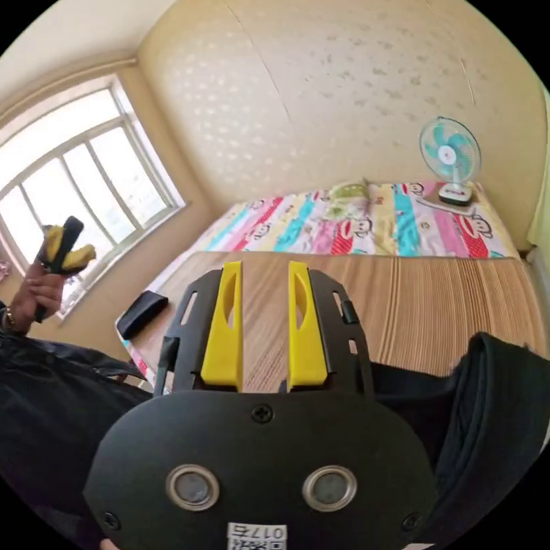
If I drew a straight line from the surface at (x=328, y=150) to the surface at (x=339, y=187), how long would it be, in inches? 12.1 inches.
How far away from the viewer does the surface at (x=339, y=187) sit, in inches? 47.4 inches.
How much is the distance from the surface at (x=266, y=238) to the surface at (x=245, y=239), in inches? 6.8 inches.
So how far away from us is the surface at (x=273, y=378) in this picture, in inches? 21.3 inches.
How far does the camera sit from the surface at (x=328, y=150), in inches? 46.5 inches.
